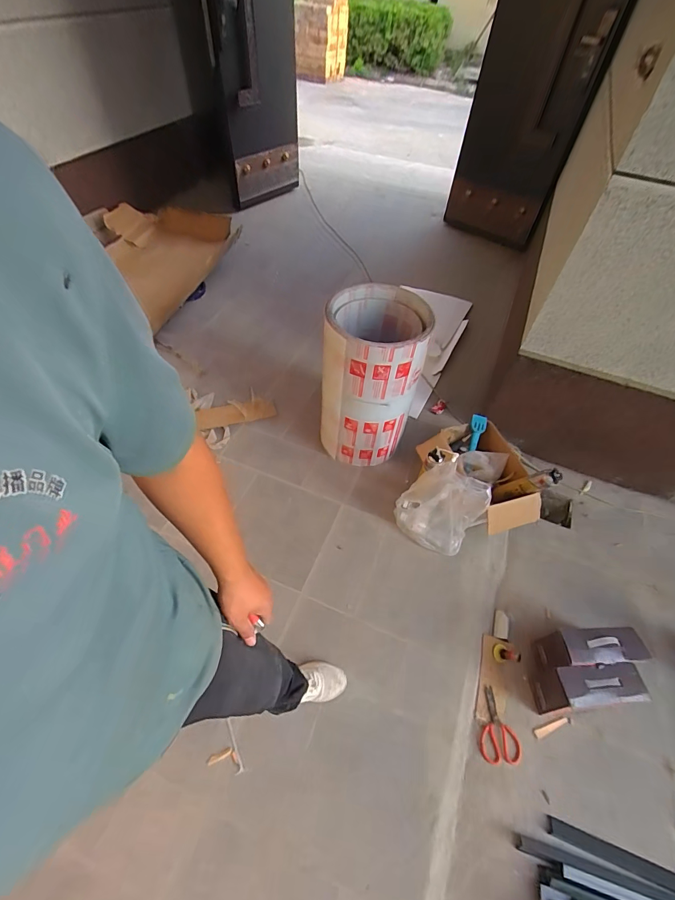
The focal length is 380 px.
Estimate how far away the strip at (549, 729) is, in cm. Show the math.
Edges: (534, 736), (568, 717)
Actual size ≈ 12.3 cm
Apparent size = sqrt((568 - 534)^2 + (736 - 717)^2) = 39 px
Depth = focal length * actual size / apparent size = 380 * 12.3 / 39 = 119.8 cm
